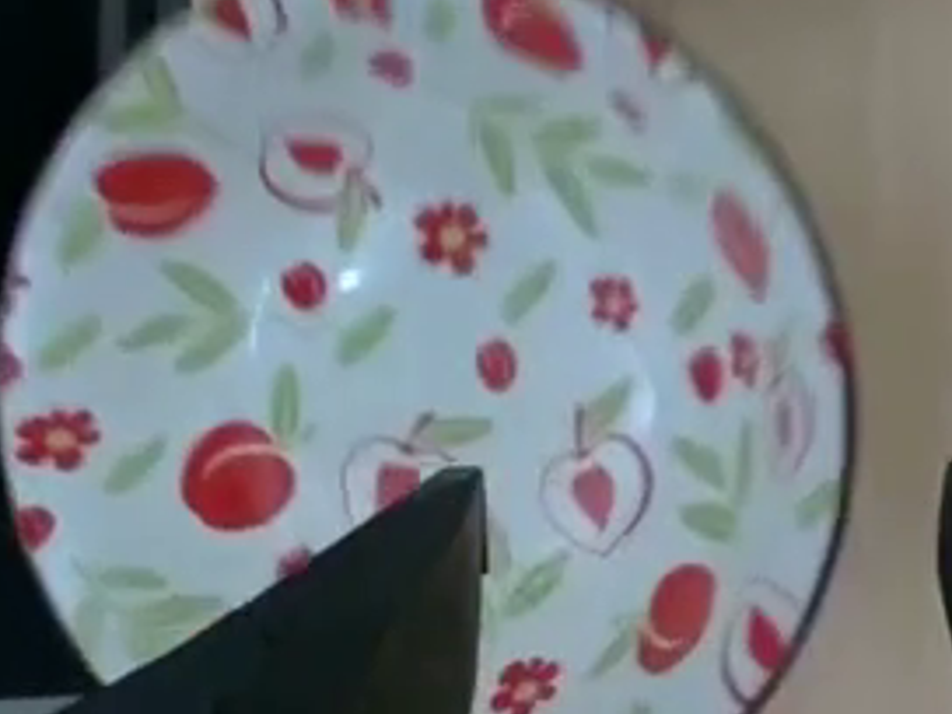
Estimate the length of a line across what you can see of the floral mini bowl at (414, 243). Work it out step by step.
Real size ~ 11.7 cm
Opposite edges: (42, 175), (826, 579)
Size in pixels = sqrt((826 - 42)**2 + (579 - 175)**2) = 882 px
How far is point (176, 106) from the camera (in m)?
0.16
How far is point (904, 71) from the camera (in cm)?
17.9
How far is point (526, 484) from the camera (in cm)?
18.0
